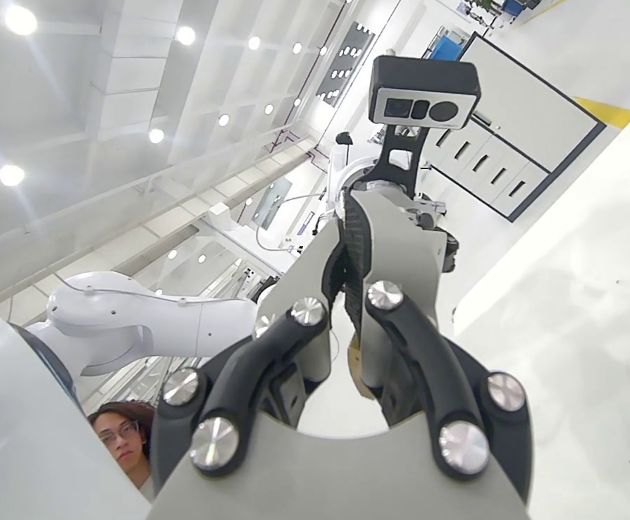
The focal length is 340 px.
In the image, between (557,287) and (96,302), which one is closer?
(557,287)

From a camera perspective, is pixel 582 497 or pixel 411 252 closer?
pixel 411 252

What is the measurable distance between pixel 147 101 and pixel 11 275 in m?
2.455

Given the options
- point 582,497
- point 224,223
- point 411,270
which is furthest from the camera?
point 224,223

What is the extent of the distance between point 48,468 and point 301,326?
0.384m

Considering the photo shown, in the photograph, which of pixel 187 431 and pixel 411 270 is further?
pixel 411 270

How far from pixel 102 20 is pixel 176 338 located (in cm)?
363.0

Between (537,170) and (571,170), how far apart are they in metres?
0.177

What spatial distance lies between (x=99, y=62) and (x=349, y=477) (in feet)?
13.419

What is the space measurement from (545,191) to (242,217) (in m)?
5.401

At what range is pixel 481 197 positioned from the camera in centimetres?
209.1

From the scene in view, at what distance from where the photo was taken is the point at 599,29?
7.857 feet

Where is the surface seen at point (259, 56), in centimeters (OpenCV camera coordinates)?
(-83.1, -312.4, 481.6)

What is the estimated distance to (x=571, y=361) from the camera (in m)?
0.306

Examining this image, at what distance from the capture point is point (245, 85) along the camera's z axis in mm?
4982

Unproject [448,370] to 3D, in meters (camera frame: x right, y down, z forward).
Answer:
(0.029, 0.024, 0.073)

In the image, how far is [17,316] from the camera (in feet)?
11.600

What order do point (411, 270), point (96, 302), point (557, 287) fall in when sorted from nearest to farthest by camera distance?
point (411, 270), point (557, 287), point (96, 302)

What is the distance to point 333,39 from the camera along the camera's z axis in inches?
231.81

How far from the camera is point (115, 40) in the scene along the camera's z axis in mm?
2855

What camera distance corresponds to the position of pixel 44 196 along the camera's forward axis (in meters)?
3.450

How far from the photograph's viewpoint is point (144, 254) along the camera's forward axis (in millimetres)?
4852

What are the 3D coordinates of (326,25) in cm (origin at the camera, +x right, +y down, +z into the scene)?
(24.5, -442.0, 574.7)
